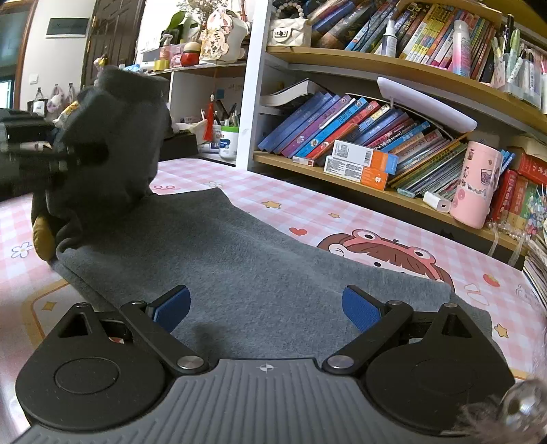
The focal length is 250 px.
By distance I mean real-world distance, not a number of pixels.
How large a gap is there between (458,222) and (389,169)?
0.178 meters

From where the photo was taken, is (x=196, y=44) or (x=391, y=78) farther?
(x=196, y=44)

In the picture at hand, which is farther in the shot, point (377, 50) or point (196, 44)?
point (196, 44)

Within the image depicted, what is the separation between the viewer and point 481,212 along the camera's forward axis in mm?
347

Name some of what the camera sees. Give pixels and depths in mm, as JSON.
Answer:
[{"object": "bookshelf", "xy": [359, 184], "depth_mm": 495}, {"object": "pink checked table", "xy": [391, 222], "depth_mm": 424}, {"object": "grey garment", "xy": [245, 273], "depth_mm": 203}]

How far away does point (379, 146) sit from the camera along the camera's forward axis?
0.499 m

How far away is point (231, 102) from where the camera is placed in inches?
35.57

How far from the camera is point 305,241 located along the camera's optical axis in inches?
12.44

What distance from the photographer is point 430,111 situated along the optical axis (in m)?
0.374

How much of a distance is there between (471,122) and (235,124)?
26.08 inches

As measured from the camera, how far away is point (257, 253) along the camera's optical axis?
0.220 m

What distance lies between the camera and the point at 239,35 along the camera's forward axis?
0.519 metres

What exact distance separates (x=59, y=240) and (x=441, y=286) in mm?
338

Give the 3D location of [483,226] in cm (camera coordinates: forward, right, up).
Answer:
(37.2, 43.8, 0.2)

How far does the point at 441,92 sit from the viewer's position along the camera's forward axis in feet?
1.329

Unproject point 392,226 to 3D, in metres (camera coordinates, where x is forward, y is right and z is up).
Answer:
(0.407, 0.221, 0.002)

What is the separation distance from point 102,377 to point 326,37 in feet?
2.199

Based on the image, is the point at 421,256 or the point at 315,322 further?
the point at 421,256
